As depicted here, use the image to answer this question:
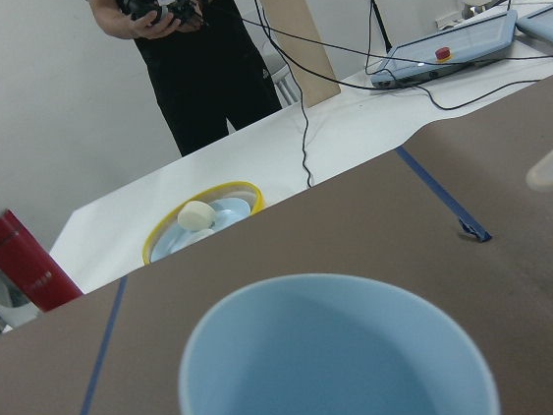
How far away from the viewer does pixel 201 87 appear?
130.7 centimetres

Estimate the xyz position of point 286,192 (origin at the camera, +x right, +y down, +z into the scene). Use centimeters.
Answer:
(1.9, -2.9, 86.3)

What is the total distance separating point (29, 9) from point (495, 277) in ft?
8.019

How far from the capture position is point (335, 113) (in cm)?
105.3

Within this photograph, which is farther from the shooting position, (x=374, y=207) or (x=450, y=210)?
(x=374, y=207)

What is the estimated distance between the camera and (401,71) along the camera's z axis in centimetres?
100.6

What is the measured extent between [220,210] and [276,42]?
0.462 metres

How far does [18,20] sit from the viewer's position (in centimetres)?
216.3

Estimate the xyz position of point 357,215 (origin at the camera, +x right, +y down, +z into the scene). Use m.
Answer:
(0.097, 0.010, 0.549)

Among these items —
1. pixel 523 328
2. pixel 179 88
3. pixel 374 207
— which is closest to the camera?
pixel 523 328

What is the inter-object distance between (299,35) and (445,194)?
72.1 centimetres

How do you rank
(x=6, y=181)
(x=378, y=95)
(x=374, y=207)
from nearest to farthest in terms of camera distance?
(x=374, y=207) → (x=378, y=95) → (x=6, y=181)

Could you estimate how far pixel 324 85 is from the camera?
3.679 feet

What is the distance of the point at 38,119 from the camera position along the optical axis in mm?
2342

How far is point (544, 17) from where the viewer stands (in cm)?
83.2

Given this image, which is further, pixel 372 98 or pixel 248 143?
pixel 248 143

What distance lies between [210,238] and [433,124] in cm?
37.7

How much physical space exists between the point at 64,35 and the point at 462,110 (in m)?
2.067

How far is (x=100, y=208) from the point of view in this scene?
143.7 centimetres

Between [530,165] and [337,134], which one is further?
[337,134]

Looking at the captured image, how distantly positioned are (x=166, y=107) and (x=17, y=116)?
1380mm

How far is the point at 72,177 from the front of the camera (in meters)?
2.481

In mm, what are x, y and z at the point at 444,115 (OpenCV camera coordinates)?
(306, -168, 823)
